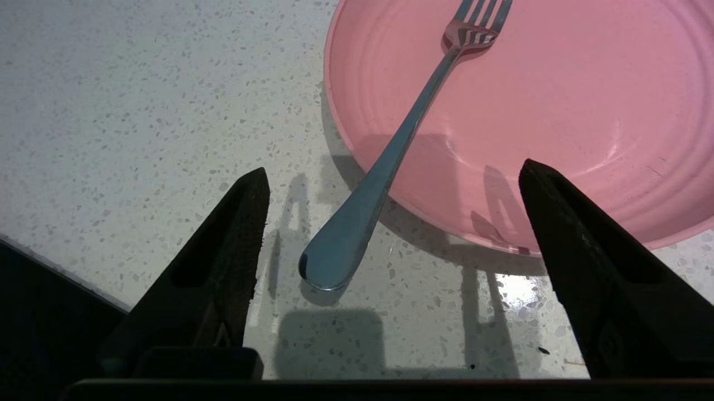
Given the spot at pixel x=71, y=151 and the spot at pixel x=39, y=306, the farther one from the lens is the spot at pixel x=71, y=151.
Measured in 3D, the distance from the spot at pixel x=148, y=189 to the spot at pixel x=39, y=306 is 7.5 centimeters.
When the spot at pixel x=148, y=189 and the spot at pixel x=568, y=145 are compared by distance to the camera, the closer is the spot at pixel x=568, y=145.
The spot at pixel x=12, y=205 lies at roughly 19.8 centimeters from the camera.
